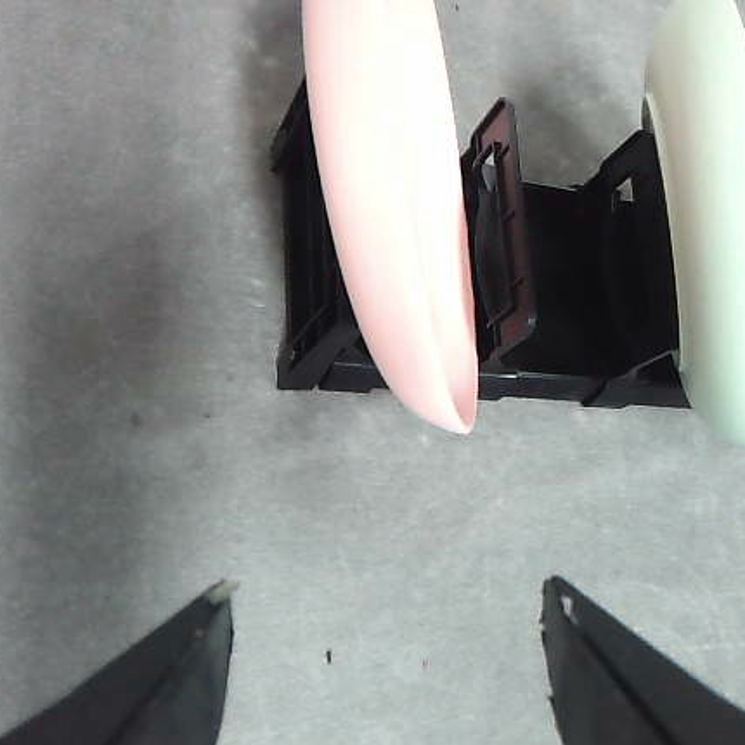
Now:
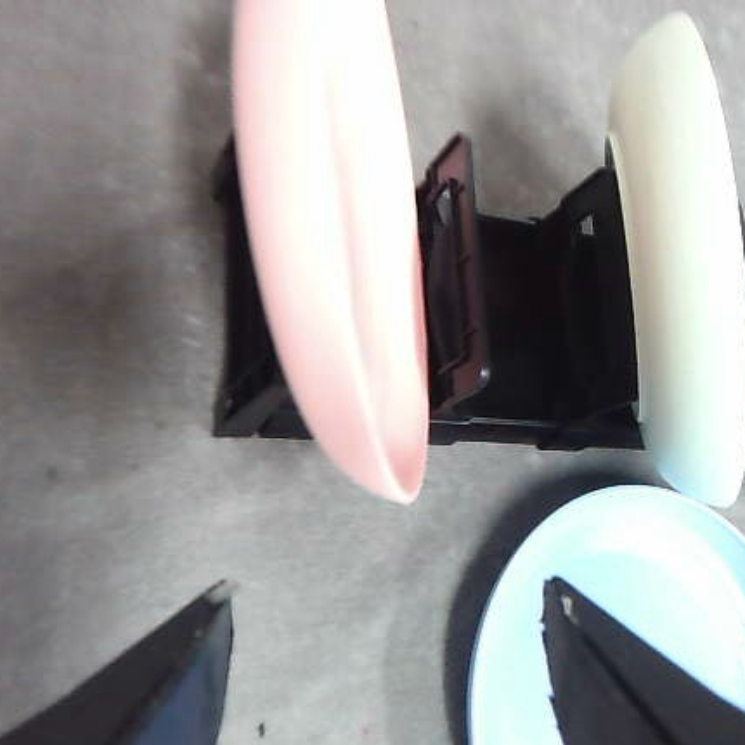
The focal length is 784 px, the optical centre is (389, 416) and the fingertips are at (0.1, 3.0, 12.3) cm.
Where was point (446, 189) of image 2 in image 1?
[490, 153]
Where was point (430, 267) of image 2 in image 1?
[475, 230]
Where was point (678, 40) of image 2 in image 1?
[712, 2]
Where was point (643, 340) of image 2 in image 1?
[683, 285]
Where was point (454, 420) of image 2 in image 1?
[502, 373]
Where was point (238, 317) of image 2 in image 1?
[296, 279]
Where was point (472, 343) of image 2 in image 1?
[519, 293]
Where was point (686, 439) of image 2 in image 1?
[725, 383]
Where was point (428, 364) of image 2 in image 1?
[476, 321]
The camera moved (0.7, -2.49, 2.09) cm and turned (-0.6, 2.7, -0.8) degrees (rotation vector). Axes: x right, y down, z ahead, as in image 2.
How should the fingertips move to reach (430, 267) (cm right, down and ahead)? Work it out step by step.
Match in image 1: (475, 230)
Lens distortion: small
Without the rotation = (475, 230) rotated by (0.6, -2.7, 0.8) degrees = (441, 223)
Parallax in y = 223 - 267 = -44 px
Pixels from centre = 223 - 416 = -193 px
Depth = (focal length · move down - pixels from centre · move ahead) / parallax = (784 · (-2.49) - (-193) · 2.09) / (-44) = (-1952.16 - (-403.37)) / (-44) = -1548.79 / (-44) = 35.2 cm
Right of the camera = (x - centre x) · depth / focal length = (430 - 389) · 35.2 / 784 = 1.8 cm
Down from the camera = (y - centre y) · depth / focal length = (267 - 416) · 35.2 / 784 = -6.7 cm
Offset = (right, down, depth) - fingertips = (1.8, -6.7, 35.2) - (0.1, 3.0, 12.3) = (1.7, -9.7, 22.9) cm
Between the fingers? no
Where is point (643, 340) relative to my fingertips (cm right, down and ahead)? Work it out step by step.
Match in image 1: (683, 285)
Lens distortion: small
Without the rotation = (683, 285) rotated by (0.6, -2.7, 0.8) degrees = (644, 283)
Parallax in y = 283 - 340 = -57 px
Pixels from centre = 283 - 416 = -133 px
Depth = (focal length · move down - pixels from centre · move ahead) / parallax = (784 · (-2.49) - (-133) · 2.09) / (-57) = (-1952.16 - (-277.97)) / (-57) = -1674.19 / (-57) = 29.4 cm
Right of the camera = (x - centre x) · depth / focal length = (643 - 389) · 29.4 / 784 = 9.5 cm
Down from the camera = (y - centre y) · depth / focal length = (340 - 416) · 29.4 / 784 = -2.9 cm
Offset = (right, down, depth) - fingertips = (9.5, -2.9, 29.4) - (0.1, 3.0, 12.3) = (9.4, -5.9, 17.1) cm
Between the fingers? no
